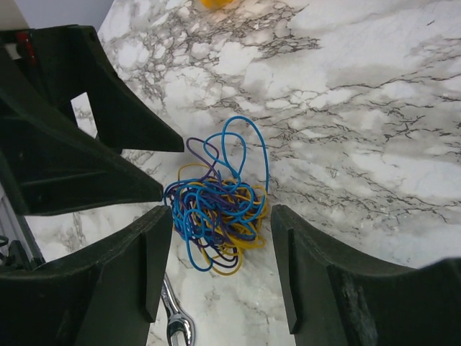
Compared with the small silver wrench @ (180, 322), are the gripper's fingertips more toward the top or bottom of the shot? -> top
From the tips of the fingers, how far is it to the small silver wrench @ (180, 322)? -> 14.4 cm
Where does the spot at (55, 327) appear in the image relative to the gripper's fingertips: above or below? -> below
